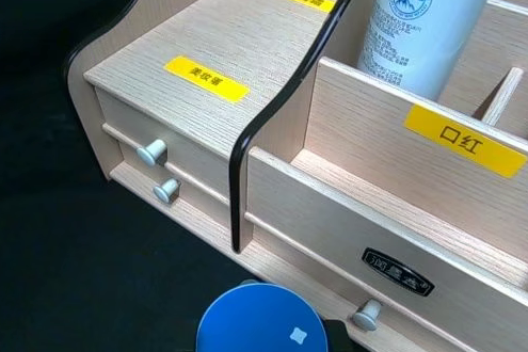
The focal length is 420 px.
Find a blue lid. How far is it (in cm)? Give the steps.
Location: (261, 339)
Edges: (196, 349), (326, 349)
Size in pixels = 326 - 196 = 130 px
Real size ~ 4.7 cm
Distance from the camera = focal length * real size / size in pixels = 420 * 4.7 / 130 = 15.2 cm
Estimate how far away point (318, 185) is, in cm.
17.2
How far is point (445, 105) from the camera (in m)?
0.237
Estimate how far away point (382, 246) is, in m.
0.168
